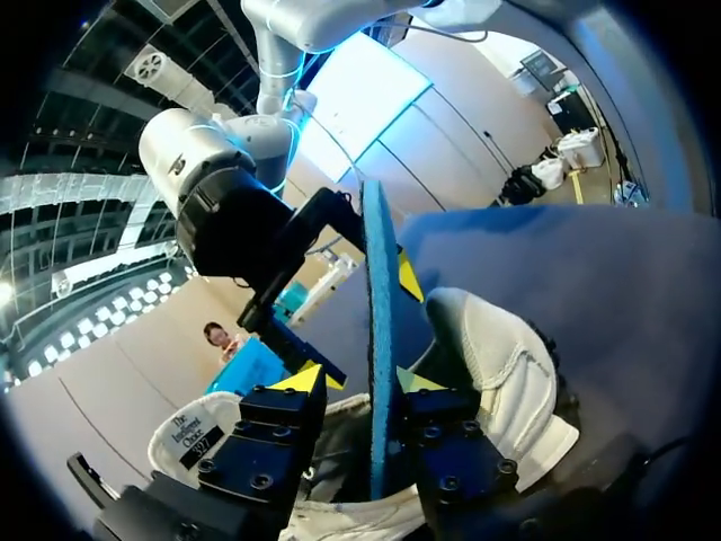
Please tell me whether the spot at (424, 153) or the spot at (267, 123) is farther from the camera. spot at (424, 153)
I need to know: is the spot at (273, 122) over 57 cm from the camera? (Y/N) N
How much distance separates the camera from the spot at (536, 366)? Give it in cm. Just the number. 7.1
How far away does the spot at (337, 348) sit from the point where this was shot? Give it in cm. Just the number. 47.9
When you look at this photo, can you tell me which of the two, the spot at (400, 184) or the spot at (355, 109), is positioned farther away from the camera that took it? spot at (400, 184)
How far are the spot at (267, 123) and the spot at (273, 122) from each other? Give it in cm. Just the number. 0.9
